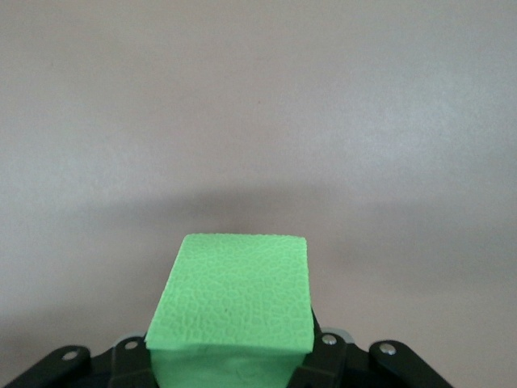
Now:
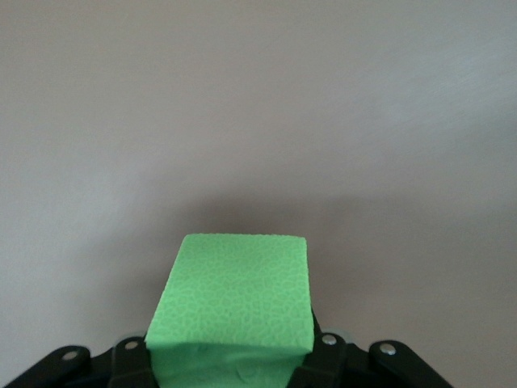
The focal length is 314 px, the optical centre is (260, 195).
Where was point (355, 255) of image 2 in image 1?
[143, 317]
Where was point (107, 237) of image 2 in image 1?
out of view
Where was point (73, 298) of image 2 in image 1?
out of view
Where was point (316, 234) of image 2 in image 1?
[116, 295]
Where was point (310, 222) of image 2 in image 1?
[113, 286]
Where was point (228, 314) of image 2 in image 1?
moved
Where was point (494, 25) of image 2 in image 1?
[254, 165]
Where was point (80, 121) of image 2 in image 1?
out of view
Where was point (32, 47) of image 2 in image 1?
out of view
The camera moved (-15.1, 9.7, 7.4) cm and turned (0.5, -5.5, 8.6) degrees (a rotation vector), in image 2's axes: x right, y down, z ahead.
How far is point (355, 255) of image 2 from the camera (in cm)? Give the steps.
In image 1: (143, 317)
Lens distortion: small
Without the rotation = (143, 317) rotated by (-0.5, 5.5, -8.6) degrees = (195, 330)
Disparity in x = 195 - 355 = -160 px
Pixels from centre = 195 - 260 = -65 px
Depth = (focal length * move right - pixels from centre * move ahead) / disparity = (314 * (-15.1) - (-65) * 7.4) / (-160) = (-4741.4 - (-481)) / (-160) = -4260.4 / (-160) = 26.6 cm
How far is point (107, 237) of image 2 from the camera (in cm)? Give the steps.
In image 1: out of view, so can't triangulate
Estimated depth ~ 31.4 cm
